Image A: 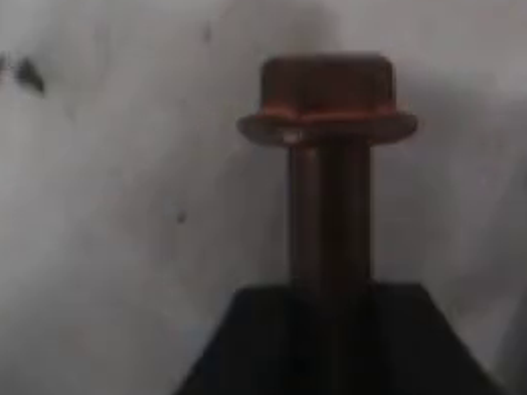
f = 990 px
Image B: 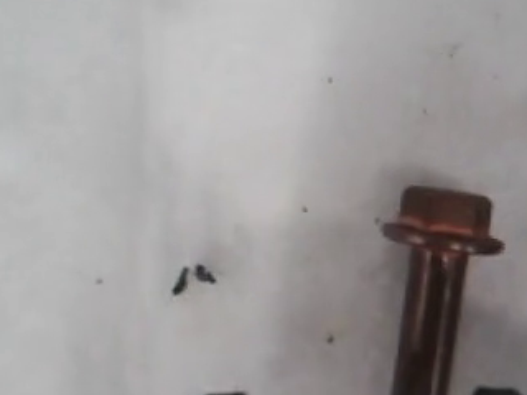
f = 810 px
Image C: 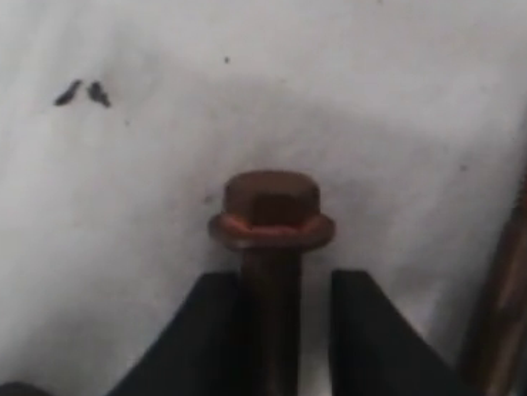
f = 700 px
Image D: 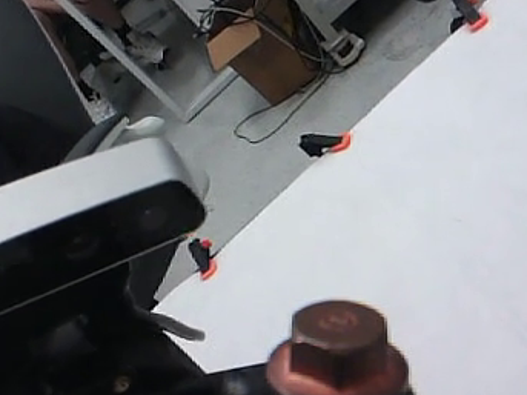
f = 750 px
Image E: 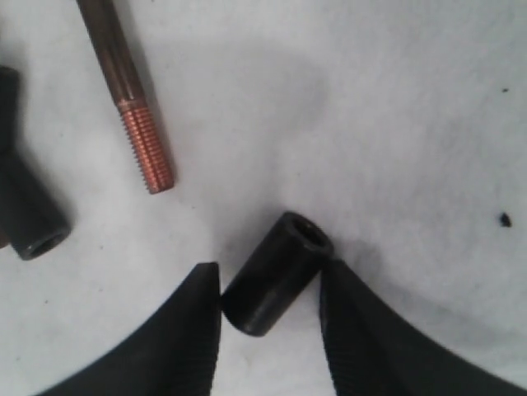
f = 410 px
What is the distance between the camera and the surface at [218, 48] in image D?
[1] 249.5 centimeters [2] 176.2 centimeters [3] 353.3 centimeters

[1]

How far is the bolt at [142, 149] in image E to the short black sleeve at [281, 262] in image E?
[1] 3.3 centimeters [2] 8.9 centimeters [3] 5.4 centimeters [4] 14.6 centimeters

[3]

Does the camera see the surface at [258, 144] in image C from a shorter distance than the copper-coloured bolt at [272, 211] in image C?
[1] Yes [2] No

[2]

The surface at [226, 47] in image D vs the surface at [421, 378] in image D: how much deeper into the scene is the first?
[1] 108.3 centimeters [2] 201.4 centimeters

[2]

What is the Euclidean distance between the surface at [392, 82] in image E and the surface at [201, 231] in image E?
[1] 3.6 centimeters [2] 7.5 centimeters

[2]

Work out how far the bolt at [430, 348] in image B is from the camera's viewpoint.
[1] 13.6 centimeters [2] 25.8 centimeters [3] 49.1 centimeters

[1]

